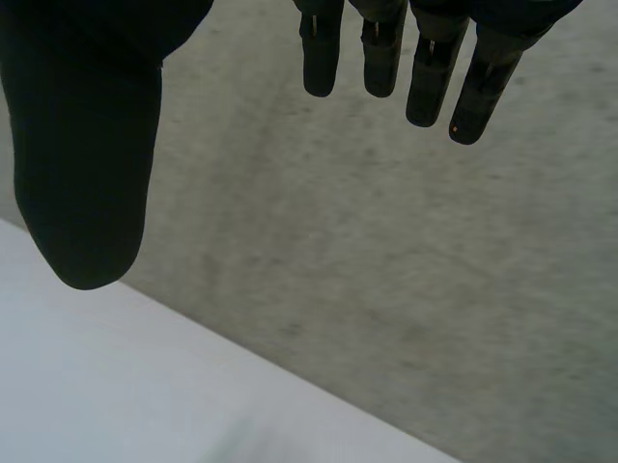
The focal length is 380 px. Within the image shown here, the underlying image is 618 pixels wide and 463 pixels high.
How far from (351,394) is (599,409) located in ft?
1.266

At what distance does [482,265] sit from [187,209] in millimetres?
513

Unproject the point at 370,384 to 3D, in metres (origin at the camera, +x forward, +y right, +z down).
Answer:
(0.650, 0.111, 0.268)

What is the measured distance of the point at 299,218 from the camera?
657 mm

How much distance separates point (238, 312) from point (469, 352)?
39.7cm

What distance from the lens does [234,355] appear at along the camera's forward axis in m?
0.637

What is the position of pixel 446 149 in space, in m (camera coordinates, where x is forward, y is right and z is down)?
(0.612, 0.227, -0.128)

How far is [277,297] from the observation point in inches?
26.36

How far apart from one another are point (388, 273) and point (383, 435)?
0.851 ft

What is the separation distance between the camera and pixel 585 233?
1.912ft

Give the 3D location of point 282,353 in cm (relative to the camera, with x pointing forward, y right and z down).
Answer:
(67.2, -4.1, 22.2)

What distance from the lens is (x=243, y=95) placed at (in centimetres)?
66.3

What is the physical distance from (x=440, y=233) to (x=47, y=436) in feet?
1.848

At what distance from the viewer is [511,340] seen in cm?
60.9

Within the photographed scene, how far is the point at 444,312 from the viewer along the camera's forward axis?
2.048 ft

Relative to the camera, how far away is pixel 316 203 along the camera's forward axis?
2.136ft

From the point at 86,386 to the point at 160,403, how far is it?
0.085 metres

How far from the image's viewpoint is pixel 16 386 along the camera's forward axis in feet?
1.265
